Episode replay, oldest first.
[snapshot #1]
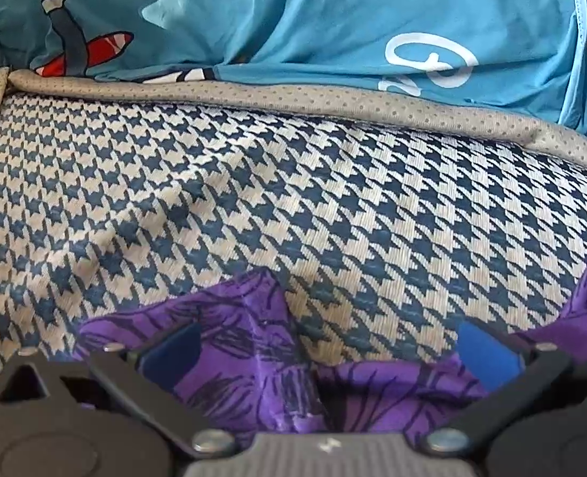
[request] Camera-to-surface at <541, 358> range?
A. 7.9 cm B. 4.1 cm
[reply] A
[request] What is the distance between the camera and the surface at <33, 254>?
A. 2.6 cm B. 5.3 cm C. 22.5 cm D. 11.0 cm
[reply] C
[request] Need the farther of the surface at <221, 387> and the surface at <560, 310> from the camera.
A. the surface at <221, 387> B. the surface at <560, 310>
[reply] B
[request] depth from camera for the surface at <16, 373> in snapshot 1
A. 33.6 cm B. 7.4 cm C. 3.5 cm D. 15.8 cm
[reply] B
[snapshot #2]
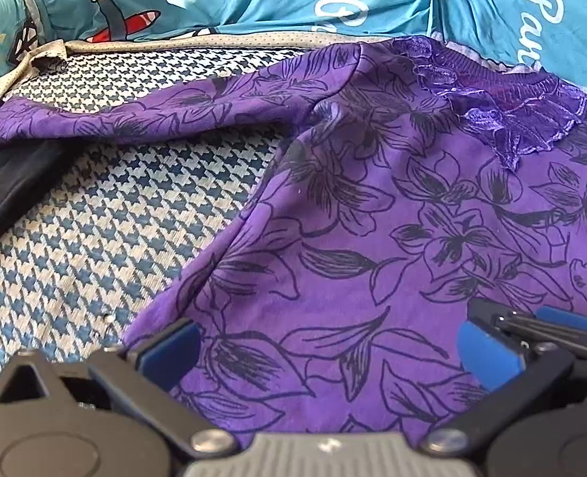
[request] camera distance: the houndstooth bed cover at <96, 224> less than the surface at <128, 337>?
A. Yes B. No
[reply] B
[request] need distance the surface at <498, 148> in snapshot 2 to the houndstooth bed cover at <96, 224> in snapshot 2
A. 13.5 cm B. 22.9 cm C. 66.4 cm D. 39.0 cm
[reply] D
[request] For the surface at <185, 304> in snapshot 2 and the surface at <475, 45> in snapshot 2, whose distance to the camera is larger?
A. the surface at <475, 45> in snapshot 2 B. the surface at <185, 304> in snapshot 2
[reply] A
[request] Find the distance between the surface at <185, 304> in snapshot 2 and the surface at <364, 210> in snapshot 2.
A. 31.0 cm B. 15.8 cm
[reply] B
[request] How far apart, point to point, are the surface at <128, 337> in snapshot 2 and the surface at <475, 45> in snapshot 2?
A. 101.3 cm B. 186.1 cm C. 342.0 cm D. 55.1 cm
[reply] D
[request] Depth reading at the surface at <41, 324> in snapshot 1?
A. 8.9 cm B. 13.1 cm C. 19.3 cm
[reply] C
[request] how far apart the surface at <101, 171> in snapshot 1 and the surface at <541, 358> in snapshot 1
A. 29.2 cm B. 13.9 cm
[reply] A
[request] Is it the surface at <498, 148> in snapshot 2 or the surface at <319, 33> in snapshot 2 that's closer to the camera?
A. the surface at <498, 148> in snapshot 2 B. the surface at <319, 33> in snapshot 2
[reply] A
